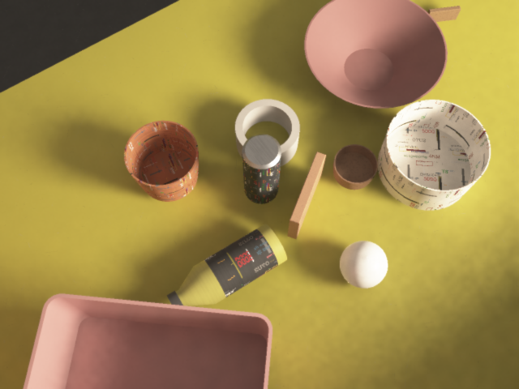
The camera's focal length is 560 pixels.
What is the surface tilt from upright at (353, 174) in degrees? 90°
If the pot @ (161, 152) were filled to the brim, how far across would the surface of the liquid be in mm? 102 millimeters
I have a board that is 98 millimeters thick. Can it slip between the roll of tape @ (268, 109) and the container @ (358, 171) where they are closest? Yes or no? no
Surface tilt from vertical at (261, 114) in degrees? 0°
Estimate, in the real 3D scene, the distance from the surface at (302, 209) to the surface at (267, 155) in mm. 96 millimeters
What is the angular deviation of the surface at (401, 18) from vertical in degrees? 49°
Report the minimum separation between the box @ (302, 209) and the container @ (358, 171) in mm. 18 millimeters
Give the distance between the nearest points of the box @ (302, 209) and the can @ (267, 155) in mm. 38 millimeters
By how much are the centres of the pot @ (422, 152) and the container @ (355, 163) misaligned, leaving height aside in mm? 113 millimeters
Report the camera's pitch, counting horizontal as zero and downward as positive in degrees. 67°
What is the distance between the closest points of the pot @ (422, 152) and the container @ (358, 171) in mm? 6 millimeters
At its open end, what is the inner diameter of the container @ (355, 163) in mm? 64 millimeters
